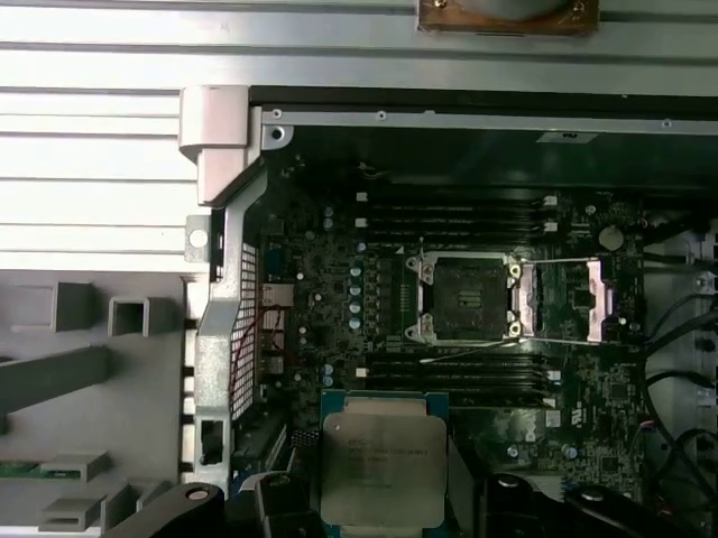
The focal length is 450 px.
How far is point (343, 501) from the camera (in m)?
0.150
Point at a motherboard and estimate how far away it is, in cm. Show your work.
Pixel: (497, 299)
Endpoints: (261, 323), (636, 348)
Apparent span = √((636 - 261)² + (348 - 323)²) = 376 px
Real span ≈ 29.7 cm
Depth = focal length · real span / apparent span = 450 · 29.7 / 376 = 35.5 cm
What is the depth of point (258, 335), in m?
0.324
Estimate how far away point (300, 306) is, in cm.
35.4
